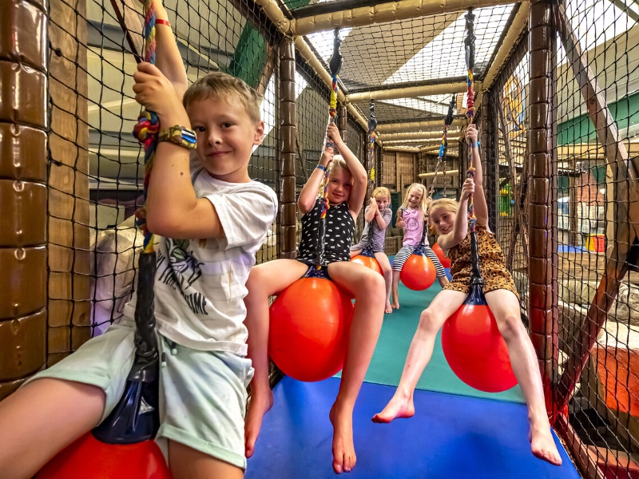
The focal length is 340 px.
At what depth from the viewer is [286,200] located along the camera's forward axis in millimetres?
1794

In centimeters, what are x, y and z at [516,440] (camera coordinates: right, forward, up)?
(77, 134, -78)

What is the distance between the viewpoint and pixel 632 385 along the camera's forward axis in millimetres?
2125

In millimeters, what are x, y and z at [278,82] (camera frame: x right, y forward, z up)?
(-223, 1852, 849)

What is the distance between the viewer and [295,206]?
1.79m

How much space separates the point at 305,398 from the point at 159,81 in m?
1.46

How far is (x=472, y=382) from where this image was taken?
4.34 ft

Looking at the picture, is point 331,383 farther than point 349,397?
Yes

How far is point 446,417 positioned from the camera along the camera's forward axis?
1.48 meters

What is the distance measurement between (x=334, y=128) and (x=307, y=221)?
0.43 meters

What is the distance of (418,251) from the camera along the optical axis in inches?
131

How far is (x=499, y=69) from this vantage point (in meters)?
2.34

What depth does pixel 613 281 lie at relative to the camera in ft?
4.76

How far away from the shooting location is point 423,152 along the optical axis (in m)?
7.08

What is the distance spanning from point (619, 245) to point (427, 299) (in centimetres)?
232

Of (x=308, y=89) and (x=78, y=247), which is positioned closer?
(x=78, y=247)

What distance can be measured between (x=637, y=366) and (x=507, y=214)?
187cm

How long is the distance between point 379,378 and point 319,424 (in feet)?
1.78

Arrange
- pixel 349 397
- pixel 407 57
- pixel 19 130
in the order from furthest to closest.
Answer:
1. pixel 407 57
2. pixel 349 397
3. pixel 19 130

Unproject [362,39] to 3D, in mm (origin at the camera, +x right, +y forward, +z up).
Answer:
(306, 2447, 1431)

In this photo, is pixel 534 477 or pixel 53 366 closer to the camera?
pixel 53 366

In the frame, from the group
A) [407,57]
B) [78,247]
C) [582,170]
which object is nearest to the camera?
[78,247]

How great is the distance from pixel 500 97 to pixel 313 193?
1973 millimetres
